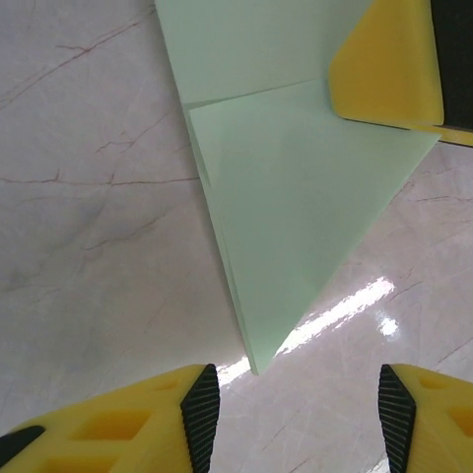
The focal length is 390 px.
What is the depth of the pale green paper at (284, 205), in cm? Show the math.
Real size ≈ 6.8 cm
Edges: (197, 140), (347, 253)
Size in pixels = √((347 - 197)² + (253 - 140)²) = 188 px
Distance = focal length × real size / size in pixels = 390 × 6.8 / 188 = 14.1 cm
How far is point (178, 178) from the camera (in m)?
0.13
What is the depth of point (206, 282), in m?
0.13
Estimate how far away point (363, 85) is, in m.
0.10
